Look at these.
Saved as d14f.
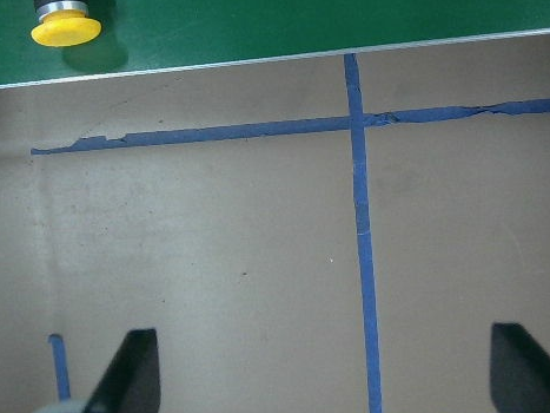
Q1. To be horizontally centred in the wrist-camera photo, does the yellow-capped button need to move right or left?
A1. right

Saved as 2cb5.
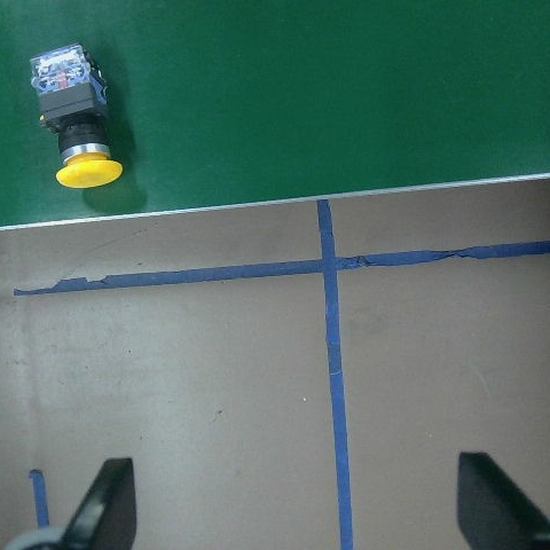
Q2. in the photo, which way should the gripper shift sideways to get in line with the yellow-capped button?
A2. left

